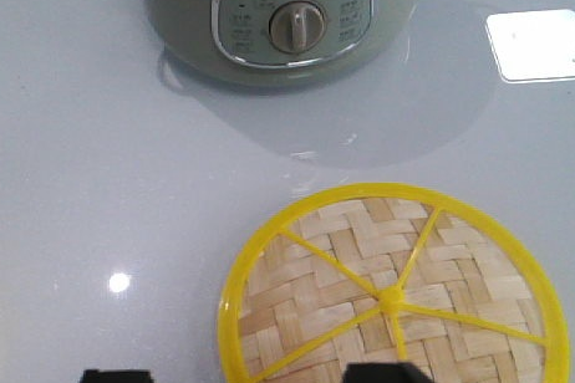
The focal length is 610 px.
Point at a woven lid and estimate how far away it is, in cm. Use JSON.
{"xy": [367, 272], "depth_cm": 39.5}
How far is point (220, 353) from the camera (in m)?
0.39
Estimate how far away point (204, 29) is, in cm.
47.2
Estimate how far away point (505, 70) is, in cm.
53.0
